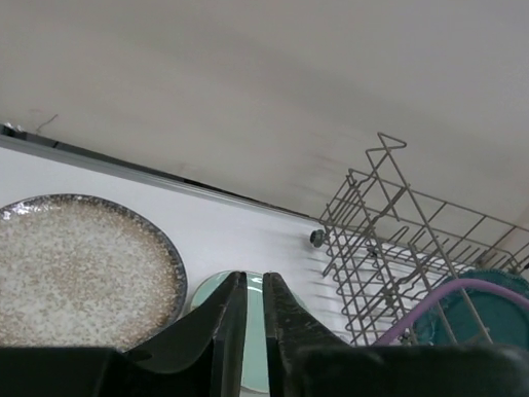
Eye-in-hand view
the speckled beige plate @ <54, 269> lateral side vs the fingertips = left
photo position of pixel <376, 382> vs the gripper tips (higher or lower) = lower
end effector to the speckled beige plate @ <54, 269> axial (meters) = 0.20
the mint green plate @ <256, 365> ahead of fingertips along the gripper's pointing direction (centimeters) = 12
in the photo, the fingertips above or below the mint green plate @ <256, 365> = above
